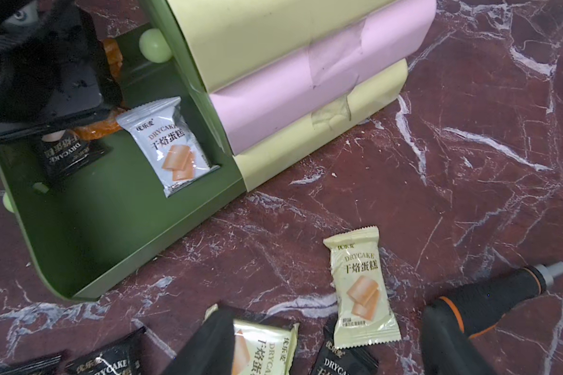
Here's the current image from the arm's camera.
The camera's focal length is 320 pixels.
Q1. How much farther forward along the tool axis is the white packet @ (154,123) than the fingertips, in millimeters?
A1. 213

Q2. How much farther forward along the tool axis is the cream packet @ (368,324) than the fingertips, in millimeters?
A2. 114

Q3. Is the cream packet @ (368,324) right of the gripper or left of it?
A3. right

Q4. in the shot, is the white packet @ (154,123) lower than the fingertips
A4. no

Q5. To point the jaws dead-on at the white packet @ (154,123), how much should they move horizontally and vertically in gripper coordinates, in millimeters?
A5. left by 163; down by 32

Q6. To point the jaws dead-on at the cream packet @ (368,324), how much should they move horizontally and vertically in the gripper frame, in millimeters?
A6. right by 33; down by 158

